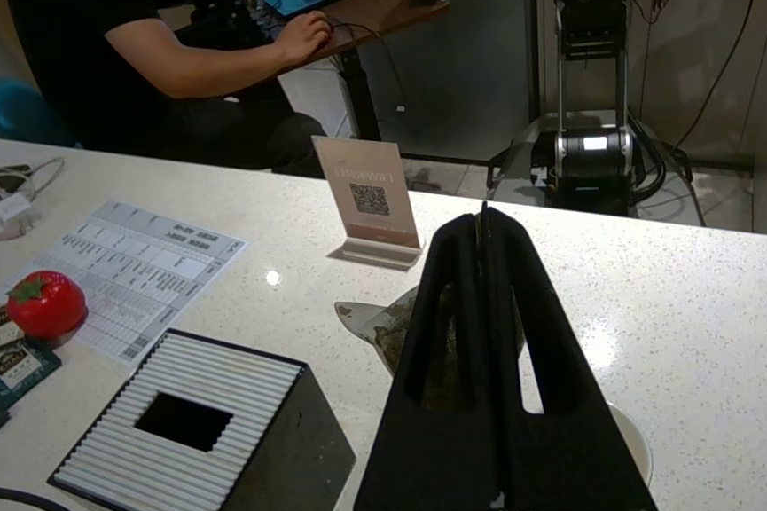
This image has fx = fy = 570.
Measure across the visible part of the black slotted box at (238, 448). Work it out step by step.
True size ≈ 19.7 cm
Edges: (114, 396), (340, 492)
Apparent size = √((340 - 114)² + (492 - 396)²) = 246 px
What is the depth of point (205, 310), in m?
0.682
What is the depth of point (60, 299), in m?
0.689
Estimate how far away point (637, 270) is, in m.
0.624
